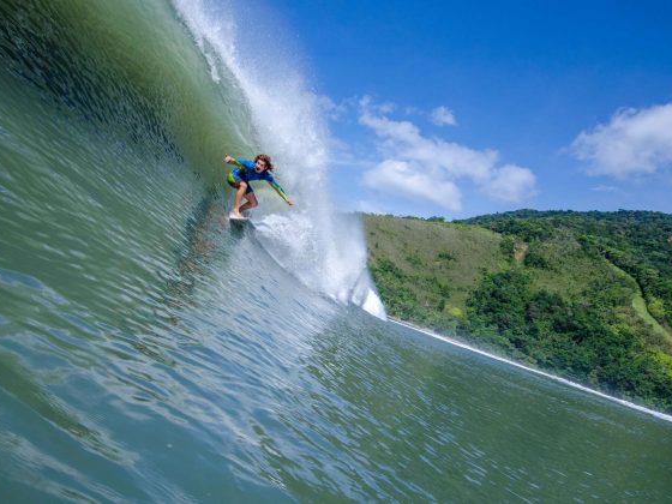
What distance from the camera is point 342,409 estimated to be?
851 centimetres

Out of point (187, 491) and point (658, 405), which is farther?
point (658, 405)

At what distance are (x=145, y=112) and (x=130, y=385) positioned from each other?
43.0ft

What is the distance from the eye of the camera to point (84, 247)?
6.56 metres

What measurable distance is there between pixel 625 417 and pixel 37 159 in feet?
156

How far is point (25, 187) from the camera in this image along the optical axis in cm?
658

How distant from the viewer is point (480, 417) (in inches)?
611

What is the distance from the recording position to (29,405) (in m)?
3.26

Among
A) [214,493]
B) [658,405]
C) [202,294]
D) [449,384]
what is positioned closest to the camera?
[214,493]

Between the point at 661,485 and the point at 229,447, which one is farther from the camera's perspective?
the point at 661,485

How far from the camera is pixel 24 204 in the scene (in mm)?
6159

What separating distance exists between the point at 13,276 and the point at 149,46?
55.4 ft

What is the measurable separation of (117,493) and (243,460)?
167cm

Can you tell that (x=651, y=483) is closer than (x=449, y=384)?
Yes

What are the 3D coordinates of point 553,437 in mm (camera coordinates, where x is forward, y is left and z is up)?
(17463, -8148, -6938)

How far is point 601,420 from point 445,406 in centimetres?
2174

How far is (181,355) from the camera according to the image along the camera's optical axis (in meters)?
5.73

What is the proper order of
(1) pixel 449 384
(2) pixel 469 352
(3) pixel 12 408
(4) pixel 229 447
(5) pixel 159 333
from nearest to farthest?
(3) pixel 12 408
(4) pixel 229 447
(5) pixel 159 333
(1) pixel 449 384
(2) pixel 469 352

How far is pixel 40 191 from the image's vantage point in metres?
6.89

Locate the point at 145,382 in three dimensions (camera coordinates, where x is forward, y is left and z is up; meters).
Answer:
(4.62, 1.89, -1.29)

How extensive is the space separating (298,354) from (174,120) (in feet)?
38.5

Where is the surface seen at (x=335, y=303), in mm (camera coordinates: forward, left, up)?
(28515, 36, -3127)

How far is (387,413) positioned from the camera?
33.9 ft
